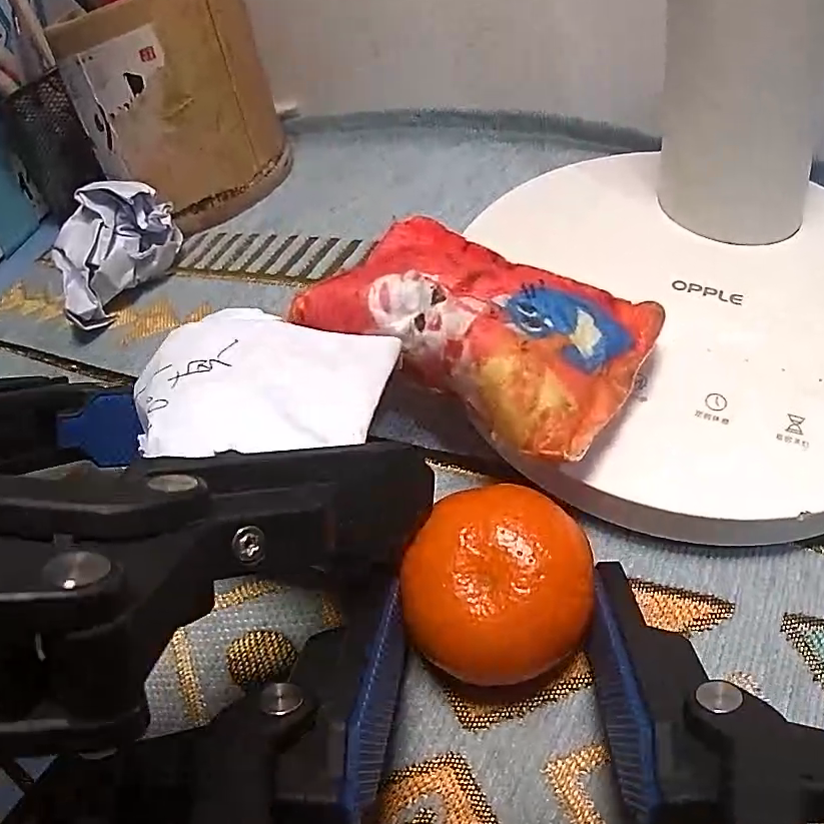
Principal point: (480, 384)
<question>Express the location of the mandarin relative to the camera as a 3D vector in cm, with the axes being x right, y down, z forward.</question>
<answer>[0.1, 2.8, 10.5]</answer>
